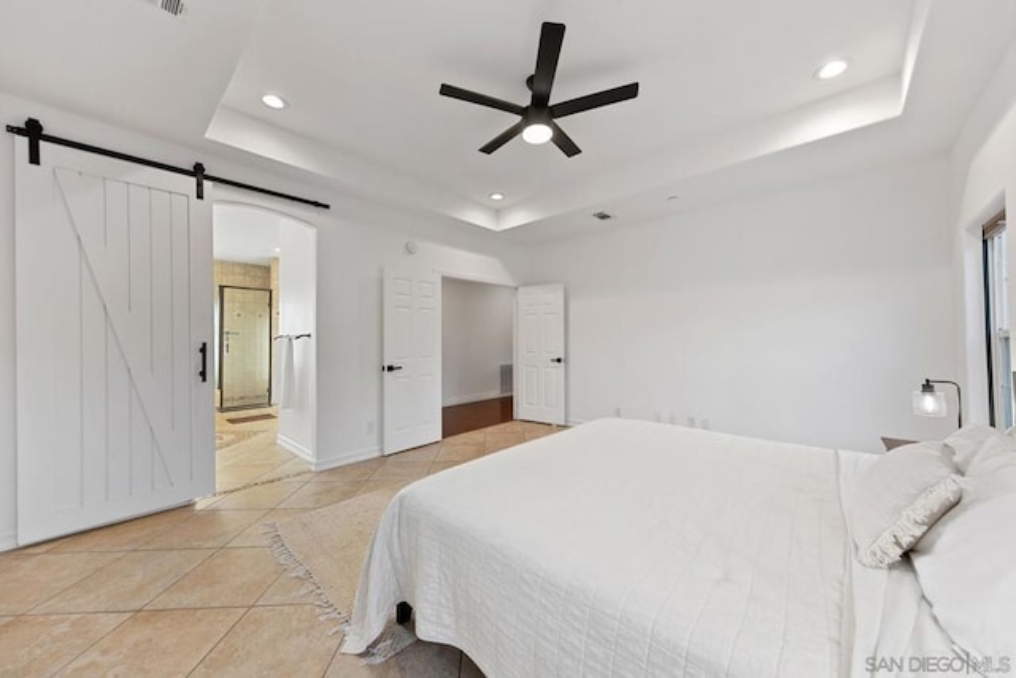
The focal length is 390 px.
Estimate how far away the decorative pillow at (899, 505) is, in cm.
104.9
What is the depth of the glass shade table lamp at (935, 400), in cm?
204.1
